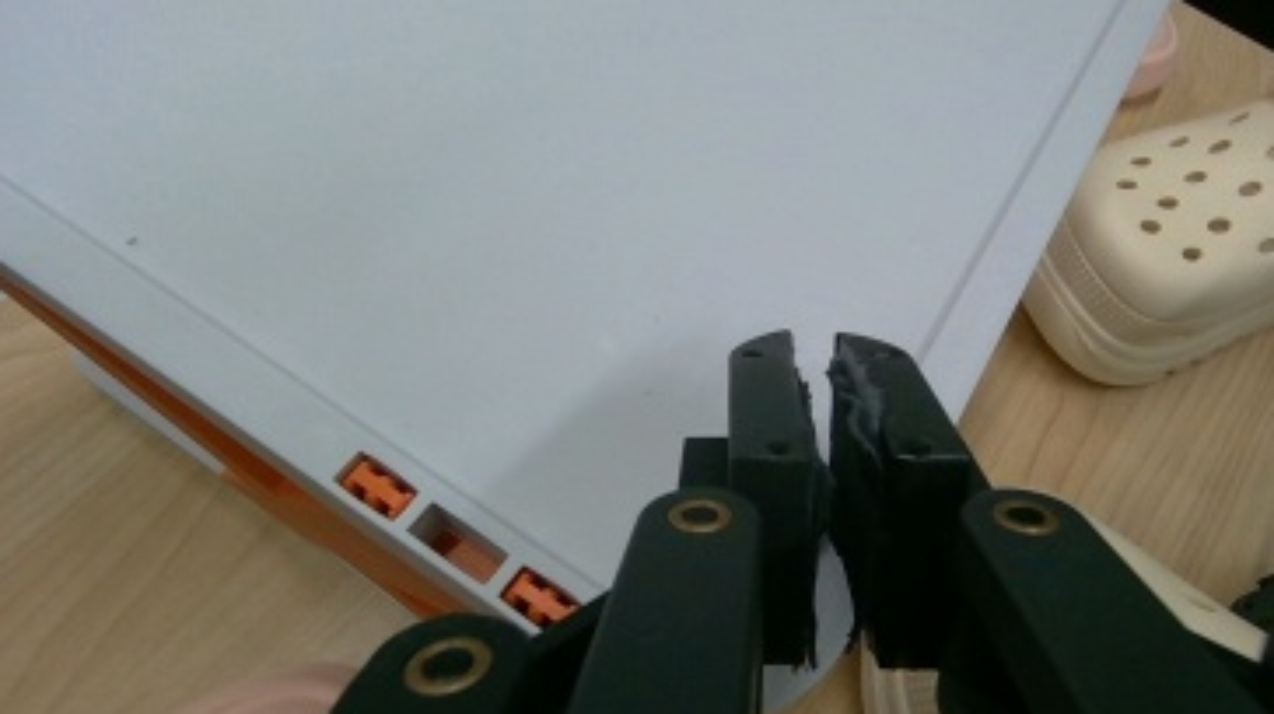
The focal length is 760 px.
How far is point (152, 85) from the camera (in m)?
0.123
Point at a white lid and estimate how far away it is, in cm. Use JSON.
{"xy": [523, 232], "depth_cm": 12.3}
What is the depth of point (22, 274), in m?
0.103
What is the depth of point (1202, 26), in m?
0.484
